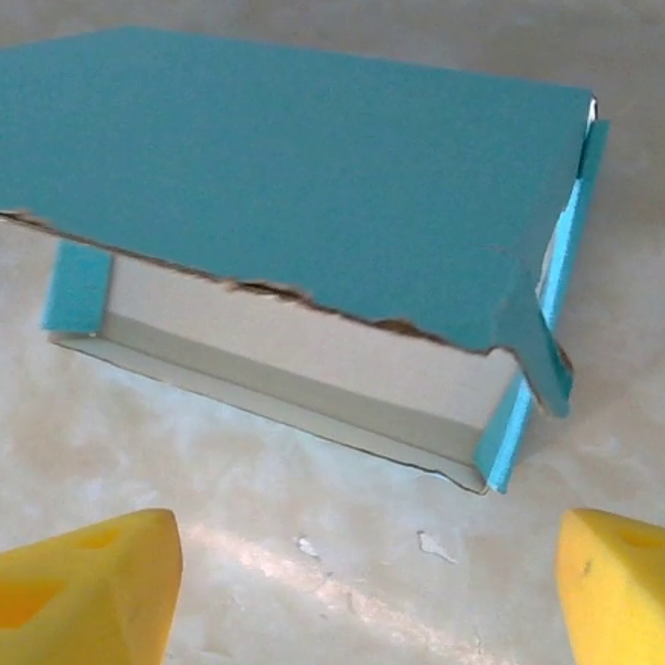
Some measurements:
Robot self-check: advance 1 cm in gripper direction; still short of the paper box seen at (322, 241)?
Yes
